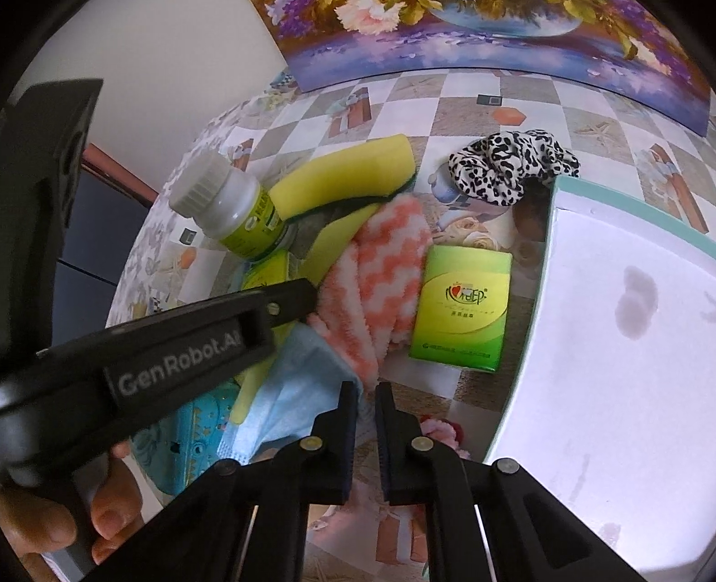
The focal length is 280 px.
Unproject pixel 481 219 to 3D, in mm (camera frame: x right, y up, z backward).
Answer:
(80, 48, -166)

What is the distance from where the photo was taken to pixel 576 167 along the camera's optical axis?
0.127 m

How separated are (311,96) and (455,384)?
1.351 feet

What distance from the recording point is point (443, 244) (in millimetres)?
172

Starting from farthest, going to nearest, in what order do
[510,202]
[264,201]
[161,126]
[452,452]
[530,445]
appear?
[161,126], [264,201], [510,202], [530,445], [452,452]

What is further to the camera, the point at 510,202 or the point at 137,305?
the point at 137,305

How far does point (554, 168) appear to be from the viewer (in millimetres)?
123

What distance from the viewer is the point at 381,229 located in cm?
14.8

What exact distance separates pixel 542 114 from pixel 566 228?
5.13 inches

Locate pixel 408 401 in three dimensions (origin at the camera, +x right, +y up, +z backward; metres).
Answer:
(0.029, -0.063, -0.148)

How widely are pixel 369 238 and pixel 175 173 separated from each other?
607mm

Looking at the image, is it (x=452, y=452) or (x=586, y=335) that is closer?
(x=452, y=452)

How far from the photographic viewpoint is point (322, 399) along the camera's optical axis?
0.397 ft

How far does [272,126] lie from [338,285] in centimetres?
33.2

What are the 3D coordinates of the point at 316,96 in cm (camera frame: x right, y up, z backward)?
(-6.1, 28.5, -33.1)

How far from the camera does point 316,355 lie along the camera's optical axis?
0.122 m

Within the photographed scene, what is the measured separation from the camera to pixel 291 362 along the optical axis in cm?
12.1

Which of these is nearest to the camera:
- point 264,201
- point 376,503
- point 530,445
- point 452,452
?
point 452,452

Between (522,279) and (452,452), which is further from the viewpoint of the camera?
(522,279)

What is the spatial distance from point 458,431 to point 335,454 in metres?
0.088

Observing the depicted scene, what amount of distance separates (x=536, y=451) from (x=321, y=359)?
0.399 feet

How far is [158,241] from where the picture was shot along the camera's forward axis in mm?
395

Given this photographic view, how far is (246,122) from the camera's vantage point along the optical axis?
0.351m
